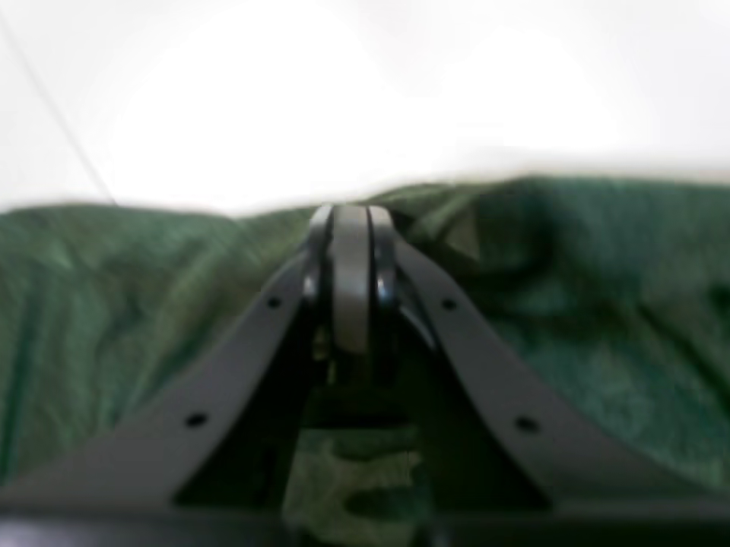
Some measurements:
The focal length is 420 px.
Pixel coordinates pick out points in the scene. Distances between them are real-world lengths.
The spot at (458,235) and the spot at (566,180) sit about 1.4 inches from each other.
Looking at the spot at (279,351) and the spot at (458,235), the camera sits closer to the spot at (279,351).
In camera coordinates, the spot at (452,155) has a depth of 5.3 inches.
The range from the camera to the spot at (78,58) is 6.0 inches.
